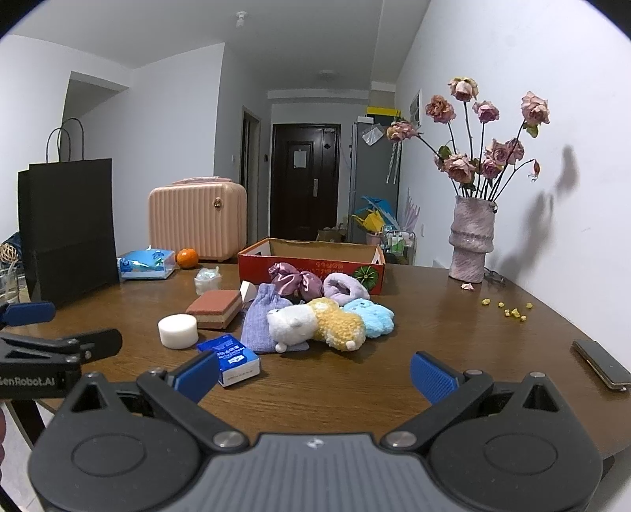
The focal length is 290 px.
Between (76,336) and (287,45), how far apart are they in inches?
144.10

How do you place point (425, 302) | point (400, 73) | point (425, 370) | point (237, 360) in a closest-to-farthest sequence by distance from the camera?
point (425, 370), point (237, 360), point (425, 302), point (400, 73)

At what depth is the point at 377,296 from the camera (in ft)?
2.050

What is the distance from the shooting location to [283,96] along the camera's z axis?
4.138 metres

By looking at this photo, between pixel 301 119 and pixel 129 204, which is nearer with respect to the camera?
pixel 129 204

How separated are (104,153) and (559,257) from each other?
14.216 ft

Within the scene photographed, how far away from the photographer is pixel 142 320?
0.459 m

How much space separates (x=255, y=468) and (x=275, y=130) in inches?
211.38

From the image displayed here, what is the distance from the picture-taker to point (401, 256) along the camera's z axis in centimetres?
225.3

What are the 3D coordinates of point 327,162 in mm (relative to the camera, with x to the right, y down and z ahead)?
(183, -2093, 4740)

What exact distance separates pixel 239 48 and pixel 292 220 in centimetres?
310.5

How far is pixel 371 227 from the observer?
2.872 meters

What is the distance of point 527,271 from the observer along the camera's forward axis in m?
0.725

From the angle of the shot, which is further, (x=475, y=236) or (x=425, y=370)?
(x=475, y=236)

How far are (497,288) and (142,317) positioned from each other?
87.6cm

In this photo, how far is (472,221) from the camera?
70.3cm

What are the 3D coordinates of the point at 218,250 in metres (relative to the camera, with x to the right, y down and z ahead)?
(-0.286, -0.099, 0.824)

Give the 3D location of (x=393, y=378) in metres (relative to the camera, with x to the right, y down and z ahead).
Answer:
(0.097, 0.119, 0.349)

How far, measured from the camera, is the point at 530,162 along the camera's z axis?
66.1 centimetres

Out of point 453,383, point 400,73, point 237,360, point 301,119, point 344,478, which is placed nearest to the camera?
point 344,478

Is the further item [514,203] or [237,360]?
[514,203]

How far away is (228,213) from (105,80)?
335.2 cm

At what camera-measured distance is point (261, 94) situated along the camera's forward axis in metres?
3.868
